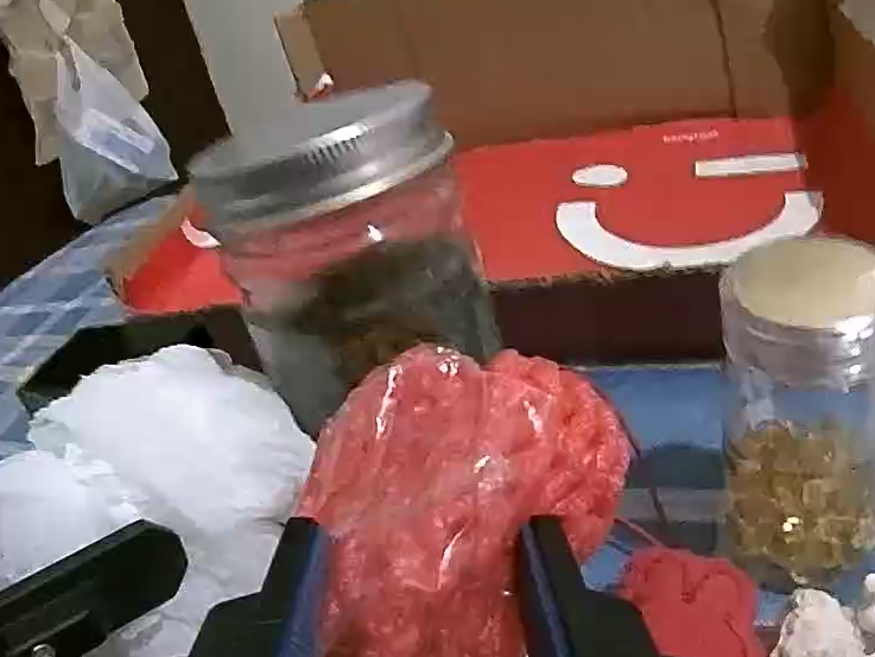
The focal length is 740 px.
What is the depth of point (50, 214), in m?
1.204
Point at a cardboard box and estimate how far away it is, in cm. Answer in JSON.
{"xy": [658, 95], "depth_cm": 43.3}
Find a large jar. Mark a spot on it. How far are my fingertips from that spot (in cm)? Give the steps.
Where the fingertips would meet: at (424, 554), depth ≈ 12.9 cm
Large jar: at (348, 256), depth ≈ 14.1 cm
Forward = object depth − fingertip depth = 14.1 − 12.9 = 1.2 cm
Right of the fingertips ≈ -1.5 cm
Down from the fingertips ≈ -5.5 cm
Total distance = √(forward² + right² + down²) = √(1.2² + (-1.5)² + (-5.5)²) = 5.8 cm
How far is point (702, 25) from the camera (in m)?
0.396
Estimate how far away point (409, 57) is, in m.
0.479
